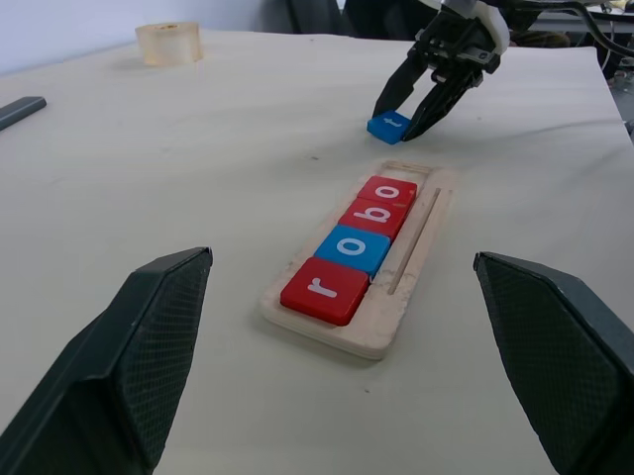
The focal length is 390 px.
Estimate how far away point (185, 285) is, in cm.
8.4
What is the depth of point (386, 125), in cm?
34.6
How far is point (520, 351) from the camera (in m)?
0.080
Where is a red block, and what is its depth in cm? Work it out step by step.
Pixel: (327, 291)
Endpoints: (293, 277), (359, 302)
Span in pixels = sqrt((359 - 293)**2 + (302 - 277)**2) = 71 px
Physical span ~ 3.4 cm
Depth = focal length * physical span / span in pixels = 390 * 3.4 / 71 = 18.7 cm
